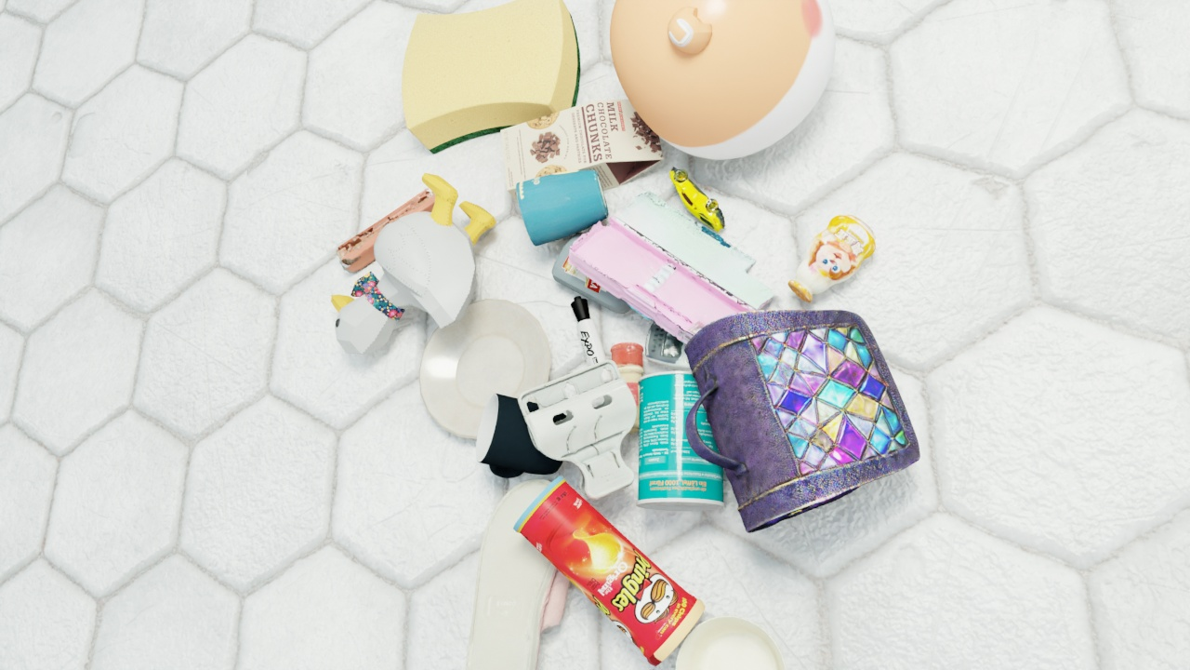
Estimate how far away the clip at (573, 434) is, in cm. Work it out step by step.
Endpoints: (564, 377), (614, 492)
Actual size ≈ 14.4 cm
Size in pixels = √((614 - 564)² + (492 - 377)²) = 125 px
Focal length ≈ 850 px
Depth = focal length · actual size / size in pixels = 850 · 14.4 / 125 = 97.9 cm
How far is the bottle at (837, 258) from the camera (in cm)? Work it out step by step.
Endpoints: (863, 222), (796, 296)
Actual size ≈ 11.7 cm
Size in pixels = √((863 - 796)² + (296 - 222)²) = 100 px
Depth = focal length · actual size / size in pixels = 850 · 11.7 / 100 = 99.5 cm
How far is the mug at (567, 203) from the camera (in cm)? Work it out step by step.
Endpoints: (520, 214), (603, 193)
Actual size ≈ 11.1 cm
Size in pixels = √((603 - 520)² + (214 - 193)²) = 86 px
Depth = focal length · actual size / size in pixels = 850 · 11.1 / 86 = 109.7 cm
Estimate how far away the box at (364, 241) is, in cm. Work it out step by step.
Endpoints: (341, 263), (434, 201)
Actual size ≈ 16.2 cm
Size in pixels = √((434 - 341)² + (263 - 201)²) = 112 px
Depth = focal length · actual size / size in pixels = 850 · 16.2 / 112 = 122.9 cm
